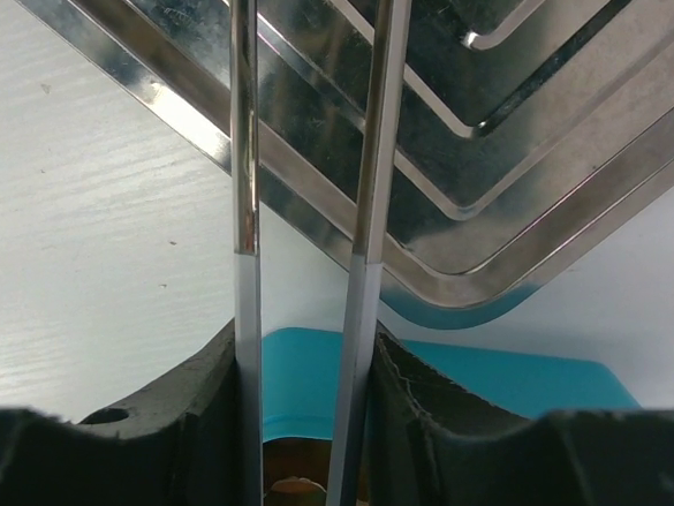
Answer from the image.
The surface at (423, 141) and the surface at (310, 463) sit about 13.5 cm from each other.
The distance from the camera to the surface at (423, 141) comes out to 18.5 cm.
The estimated distance from the surface at (196, 410) to the surface at (182, 58) is 13.0 cm.
Measured from the camera, the surface at (16, 382) sits behind the surface at (196, 410) by 15.0 cm.
The camera is separated from the surface at (544, 158) by 19.2 cm.
The distance between the lens and the surface at (529, 66) is 17.6 cm.
